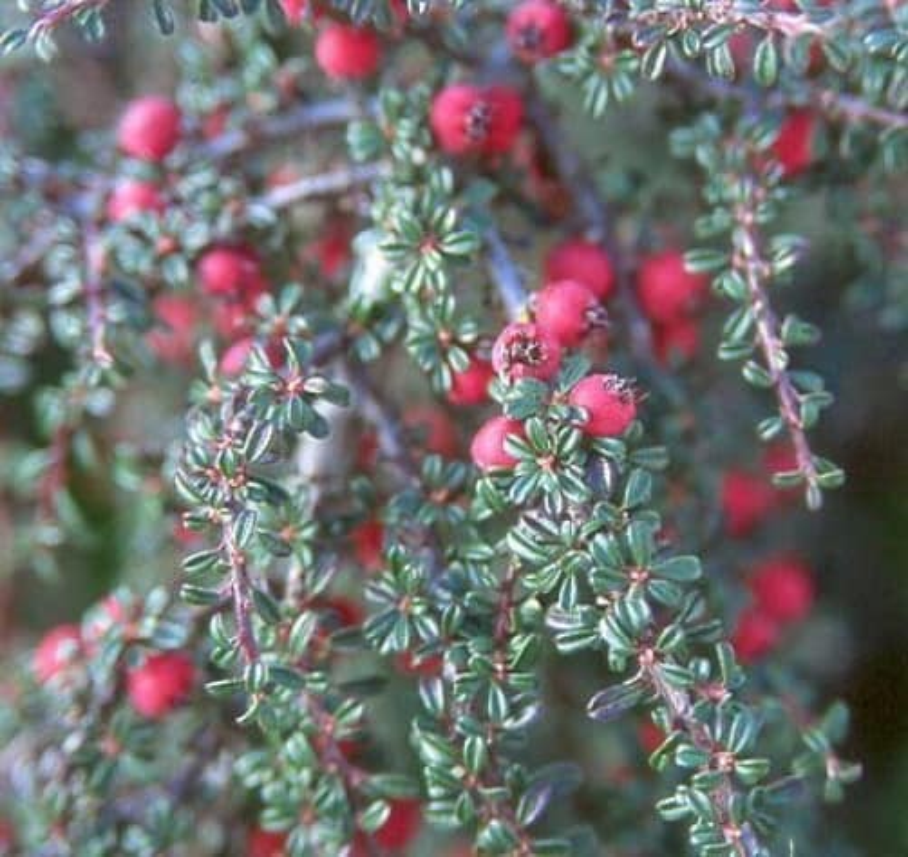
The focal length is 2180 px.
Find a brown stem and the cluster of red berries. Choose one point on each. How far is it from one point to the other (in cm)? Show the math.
Brown stem: pixel (773, 337), depth ≈ 25.2 cm
Cluster of red berries: pixel (548, 346), depth ≈ 24.7 cm
Difference in the image plane ≈ 2.6 cm
Depth difference = 25.2 − 24.7 = 0.5 cm
Distance = √(difference in the image plane² + depth difference²) = √(2.6² + 0.5²) = 2.6 cm
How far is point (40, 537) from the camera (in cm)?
30.5
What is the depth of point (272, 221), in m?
0.28
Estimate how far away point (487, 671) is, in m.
0.24
